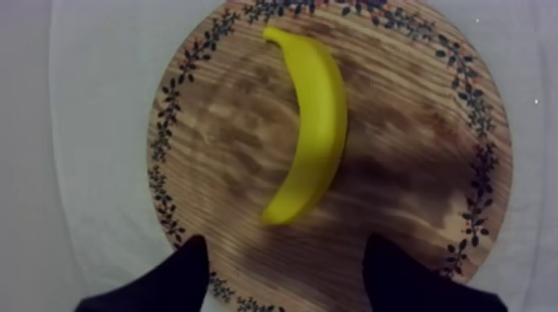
depth of the spot at [110, 130] = 15.3 in
camera range to the spot at [518, 168] = 8.5 in
3D distance between the spot at [179, 148] and the spot at [178, 163] = 0.6 in
